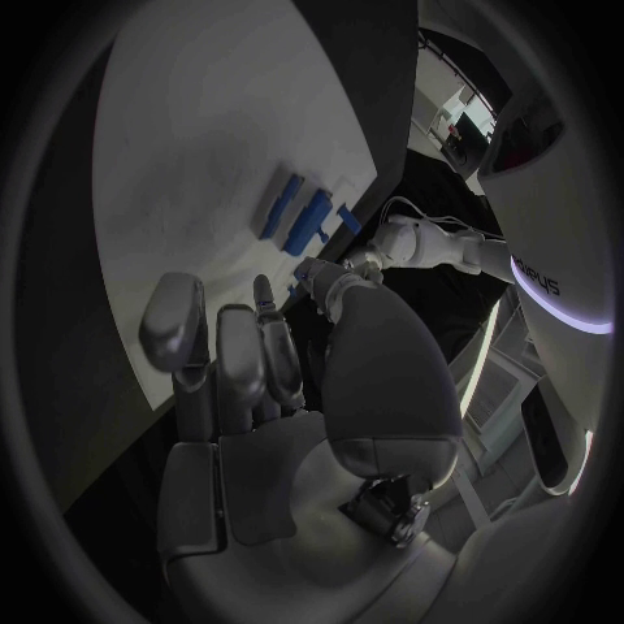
The camera depth at the spot at pixel <182, 243> is 8.9 centimetres.
The photo places the spot at pixel <170, 198> at a depth of 6.3 centimetres.
The z-distance from the camera to the spot at pixel <293, 194> is 12.5 centimetres.
Between the spot at pixel <446, 182> and the spot at pixel <319, 141>, the one that lies farther from the camera is the spot at pixel <446, 182>.
As the crow flies, the spot at pixel <446, 182> to the spot at pixel <224, 142> is 164.2 centimetres.
